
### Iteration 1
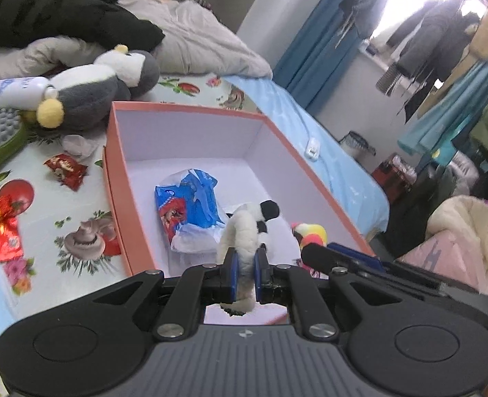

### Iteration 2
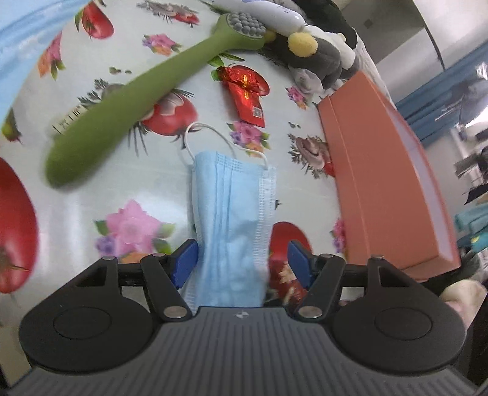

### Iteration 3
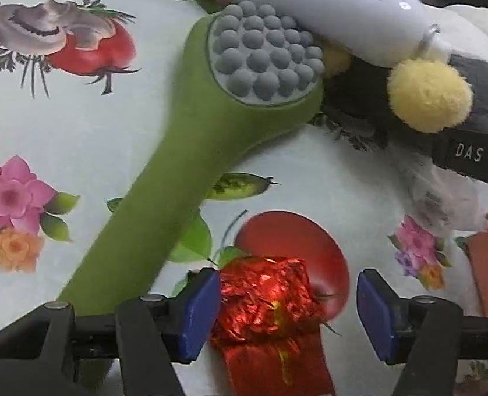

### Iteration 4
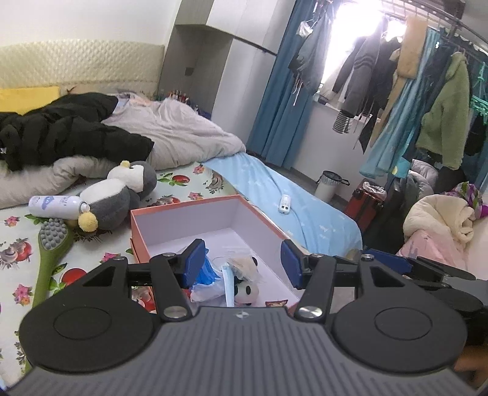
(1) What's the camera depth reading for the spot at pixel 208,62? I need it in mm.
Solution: 2019
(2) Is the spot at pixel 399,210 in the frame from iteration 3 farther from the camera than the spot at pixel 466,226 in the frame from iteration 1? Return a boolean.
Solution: False
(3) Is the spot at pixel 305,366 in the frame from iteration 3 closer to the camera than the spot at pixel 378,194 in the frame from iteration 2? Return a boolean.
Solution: True
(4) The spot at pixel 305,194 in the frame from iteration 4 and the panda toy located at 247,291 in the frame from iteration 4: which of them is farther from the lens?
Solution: spot at pixel 305,194 in the frame from iteration 4
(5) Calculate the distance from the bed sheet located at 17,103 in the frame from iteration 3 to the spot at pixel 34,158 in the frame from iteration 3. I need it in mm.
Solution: 38
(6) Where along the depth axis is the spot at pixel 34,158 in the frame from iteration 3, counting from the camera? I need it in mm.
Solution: 199
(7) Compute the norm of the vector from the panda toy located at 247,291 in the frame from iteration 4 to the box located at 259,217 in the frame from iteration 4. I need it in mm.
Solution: 209
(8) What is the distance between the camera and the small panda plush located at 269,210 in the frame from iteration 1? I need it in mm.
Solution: 404
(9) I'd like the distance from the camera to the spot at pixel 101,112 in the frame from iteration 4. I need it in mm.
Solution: 825
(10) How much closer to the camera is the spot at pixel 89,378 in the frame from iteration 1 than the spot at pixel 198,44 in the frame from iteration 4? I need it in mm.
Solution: 1962
